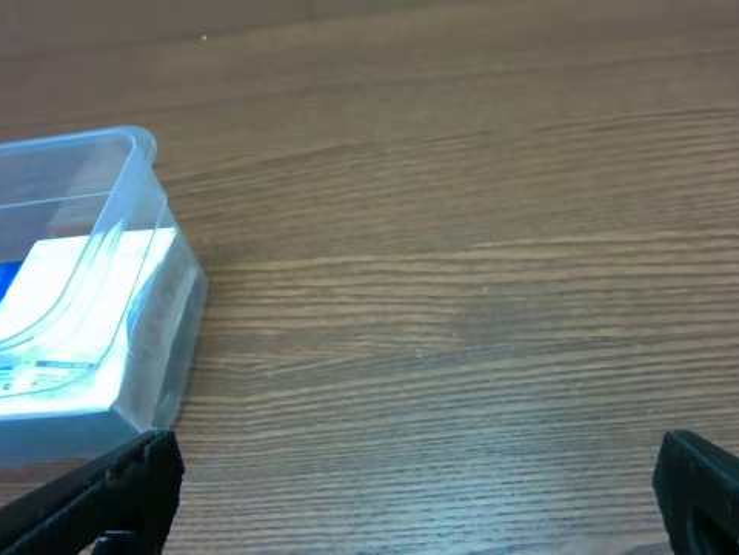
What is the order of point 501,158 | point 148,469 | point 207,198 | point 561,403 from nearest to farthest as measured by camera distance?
point 148,469, point 561,403, point 501,158, point 207,198

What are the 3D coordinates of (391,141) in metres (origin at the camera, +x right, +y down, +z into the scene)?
(0.018, -0.105, 0.383)

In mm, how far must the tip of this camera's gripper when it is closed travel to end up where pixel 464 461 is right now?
132

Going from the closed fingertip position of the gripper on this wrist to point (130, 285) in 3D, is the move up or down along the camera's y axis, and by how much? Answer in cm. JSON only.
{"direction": "up", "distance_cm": 3.0}

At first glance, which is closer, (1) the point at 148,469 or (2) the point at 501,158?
(1) the point at 148,469

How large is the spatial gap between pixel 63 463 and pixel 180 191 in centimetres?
20.3

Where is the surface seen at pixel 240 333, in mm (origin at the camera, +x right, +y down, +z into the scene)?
(-71, 31, 284)

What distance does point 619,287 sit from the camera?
0.257m

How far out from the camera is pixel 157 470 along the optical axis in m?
0.092

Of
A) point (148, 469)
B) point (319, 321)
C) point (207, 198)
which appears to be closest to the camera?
point (148, 469)

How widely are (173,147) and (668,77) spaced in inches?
16.10

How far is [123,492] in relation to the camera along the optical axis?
3.23 inches

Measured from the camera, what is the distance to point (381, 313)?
0.275 m

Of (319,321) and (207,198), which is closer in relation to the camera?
(319,321)

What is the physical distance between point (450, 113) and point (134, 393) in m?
0.297

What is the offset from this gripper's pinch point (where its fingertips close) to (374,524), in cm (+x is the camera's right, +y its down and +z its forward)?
(-0.5, 6.7, 11.0)

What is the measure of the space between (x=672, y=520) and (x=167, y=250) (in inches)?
10.09

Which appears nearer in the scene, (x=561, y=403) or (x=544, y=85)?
(x=561, y=403)

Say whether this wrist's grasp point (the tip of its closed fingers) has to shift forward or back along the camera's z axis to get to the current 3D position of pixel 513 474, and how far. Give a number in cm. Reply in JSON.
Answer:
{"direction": "forward", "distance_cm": 11.1}

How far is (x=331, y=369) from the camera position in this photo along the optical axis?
0.258 meters

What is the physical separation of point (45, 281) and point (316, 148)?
7.98 inches

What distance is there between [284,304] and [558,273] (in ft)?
0.512

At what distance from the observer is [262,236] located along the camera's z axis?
33.5 centimetres

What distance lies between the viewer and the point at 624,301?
9.88 inches

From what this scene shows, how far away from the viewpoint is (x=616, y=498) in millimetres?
192

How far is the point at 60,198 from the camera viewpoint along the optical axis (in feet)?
0.938

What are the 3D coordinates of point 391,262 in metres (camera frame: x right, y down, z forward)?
(0.014, -0.009, 0.299)
